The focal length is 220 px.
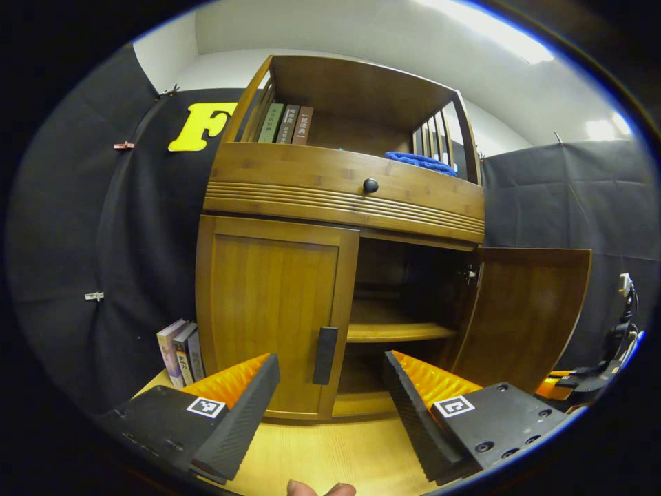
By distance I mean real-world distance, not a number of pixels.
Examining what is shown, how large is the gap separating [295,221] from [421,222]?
22.8cm

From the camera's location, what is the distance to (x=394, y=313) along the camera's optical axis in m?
0.56

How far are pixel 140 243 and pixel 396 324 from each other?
970 mm

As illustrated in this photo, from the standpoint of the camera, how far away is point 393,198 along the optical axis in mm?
379

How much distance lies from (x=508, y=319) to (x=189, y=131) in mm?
1257

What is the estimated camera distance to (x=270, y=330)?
36.3cm

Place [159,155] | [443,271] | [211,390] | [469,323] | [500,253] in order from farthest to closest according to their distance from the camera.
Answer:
[159,155] → [443,271] → [469,323] → [500,253] → [211,390]

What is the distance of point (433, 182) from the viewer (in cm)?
38.8

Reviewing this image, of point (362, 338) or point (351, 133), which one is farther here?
point (351, 133)

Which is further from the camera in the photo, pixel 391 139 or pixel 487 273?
pixel 391 139

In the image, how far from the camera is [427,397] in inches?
3.03

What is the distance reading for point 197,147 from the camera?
0.71 meters

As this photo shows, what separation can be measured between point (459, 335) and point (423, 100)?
0.83 meters

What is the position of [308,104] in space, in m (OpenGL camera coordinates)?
(-0.084, 0.641, -0.691)

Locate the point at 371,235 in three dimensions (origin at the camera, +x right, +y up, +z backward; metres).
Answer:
(0.073, 0.024, -0.385)

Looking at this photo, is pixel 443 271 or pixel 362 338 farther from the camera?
pixel 443 271

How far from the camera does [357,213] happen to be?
37.1 centimetres

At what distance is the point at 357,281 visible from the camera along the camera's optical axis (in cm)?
75.1

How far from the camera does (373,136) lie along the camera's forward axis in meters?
0.79

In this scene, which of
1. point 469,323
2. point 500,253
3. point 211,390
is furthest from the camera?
point 469,323

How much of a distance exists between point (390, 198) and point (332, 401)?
0.51 meters

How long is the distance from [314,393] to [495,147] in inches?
81.80

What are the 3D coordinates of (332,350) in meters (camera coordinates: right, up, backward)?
(0.003, -0.205, -0.352)
